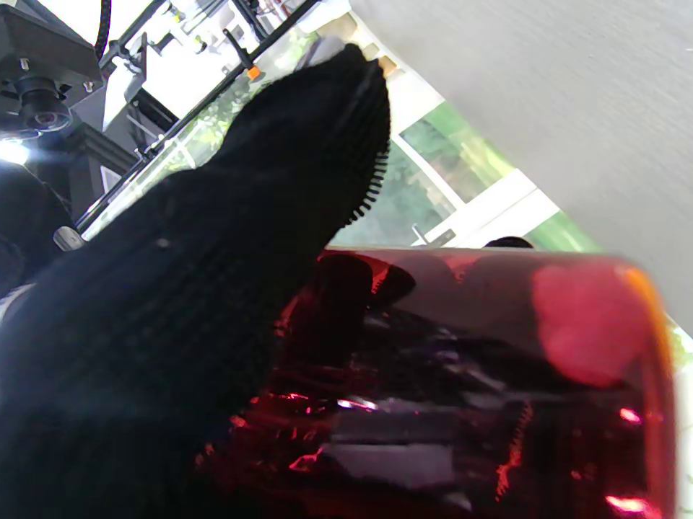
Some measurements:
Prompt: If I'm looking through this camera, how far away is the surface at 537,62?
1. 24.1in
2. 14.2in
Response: 2

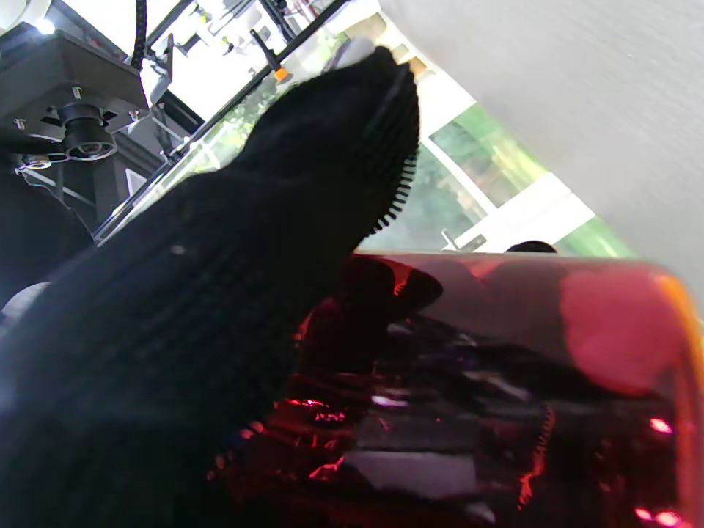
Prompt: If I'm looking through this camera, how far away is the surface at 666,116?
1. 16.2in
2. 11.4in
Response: 2

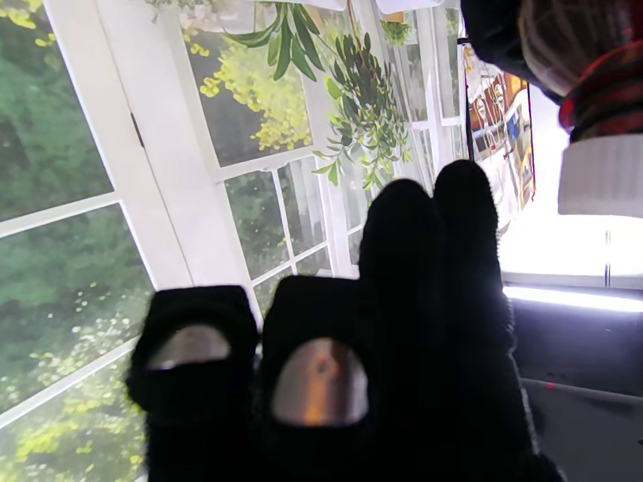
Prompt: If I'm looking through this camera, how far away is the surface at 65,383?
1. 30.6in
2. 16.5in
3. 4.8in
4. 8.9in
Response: 2

